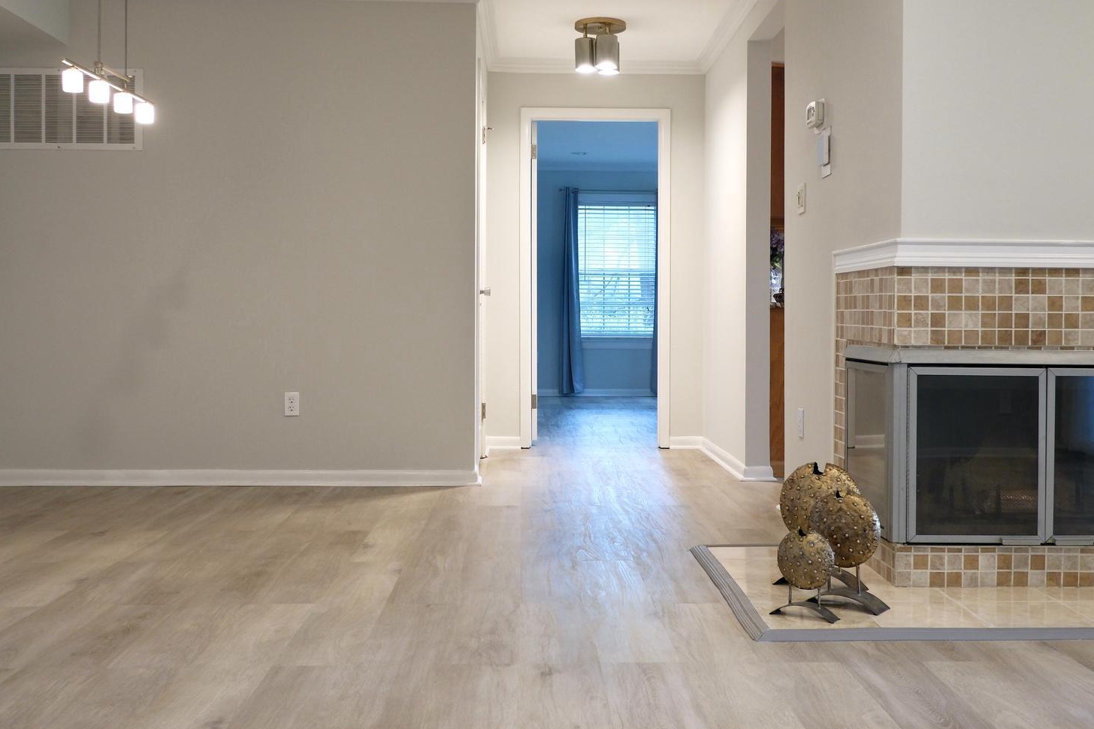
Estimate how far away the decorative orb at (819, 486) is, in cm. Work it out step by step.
Opposite edges: (782, 520), (847, 471)
Physical size ≈ 24.0 cm
Size in the image = √((847 − 782)² + (520 − 471)²) = 81 px
Focal length ≈ 1150 px
Depth = focal length × physical size / size in the image = 1150 × 24.0 / 81 = 340.7 cm
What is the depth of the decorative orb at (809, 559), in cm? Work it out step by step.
Opposite edges: (804, 531), (805, 589)
Physical size ≈ 15.4 cm
Size in the image = √((805 − 804)² + (589 − 531)²) = 58 px
Depth = focal length × physical size / size in the image = 1150 × 15.4 / 58 = 305.3 cm
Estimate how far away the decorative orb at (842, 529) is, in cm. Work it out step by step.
Opposite edges: (846, 493), (845, 568)
Physical size ≈ 20.7 cm
Size in the image = √((846 − 845)² + (568 − 493)²) = 75 px
Depth = focal length × physical size / size in the image = 1150 × 20.7 / 75 = 317.4 cm
